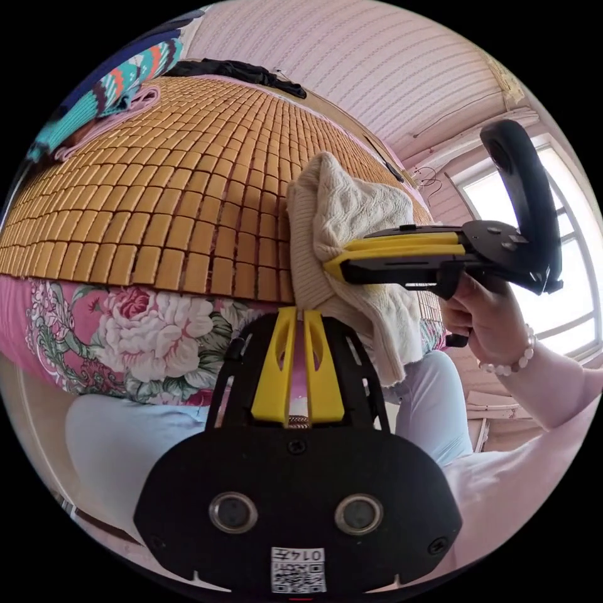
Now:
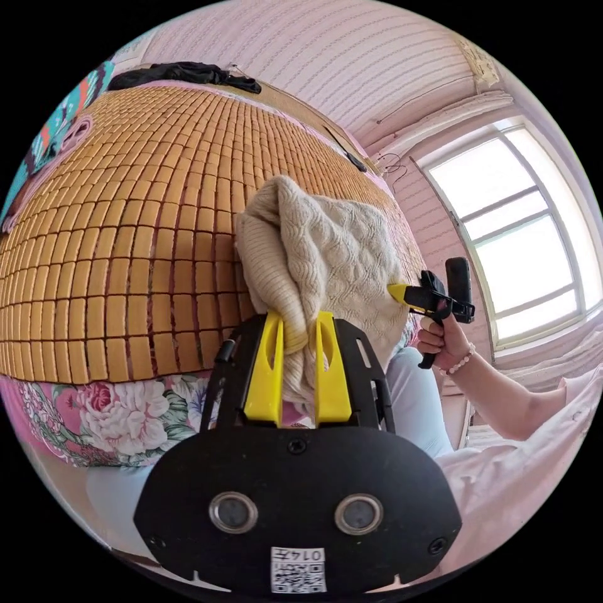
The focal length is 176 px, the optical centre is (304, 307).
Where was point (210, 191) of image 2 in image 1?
[273, 165]
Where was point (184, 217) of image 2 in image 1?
[253, 178]
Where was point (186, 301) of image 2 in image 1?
[250, 240]
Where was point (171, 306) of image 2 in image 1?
[235, 240]
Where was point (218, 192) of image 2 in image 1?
[281, 168]
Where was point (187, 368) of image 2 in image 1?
[241, 294]
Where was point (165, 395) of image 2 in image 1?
[211, 316]
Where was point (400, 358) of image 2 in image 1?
[428, 358]
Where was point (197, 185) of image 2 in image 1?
[263, 159]
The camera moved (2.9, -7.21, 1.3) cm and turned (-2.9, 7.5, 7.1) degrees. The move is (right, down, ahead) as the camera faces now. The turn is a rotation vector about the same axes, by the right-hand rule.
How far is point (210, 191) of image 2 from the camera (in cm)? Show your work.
In image 1: (273, 165)
Lens distortion: too large to triangulate
Depth by eye ≈ 20.6 cm
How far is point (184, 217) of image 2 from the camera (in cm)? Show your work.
In image 1: (253, 178)
Lens distortion: too large to triangulate
Depth by eye ≈ 17.5 cm
